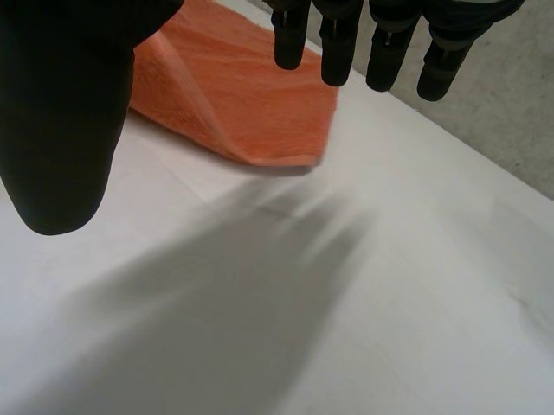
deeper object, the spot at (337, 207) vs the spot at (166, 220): spot at (337, 207)
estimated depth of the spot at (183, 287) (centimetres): 16.2
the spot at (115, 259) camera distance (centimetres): 15.8
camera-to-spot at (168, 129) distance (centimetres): 25.0
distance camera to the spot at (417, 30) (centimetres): 58.1
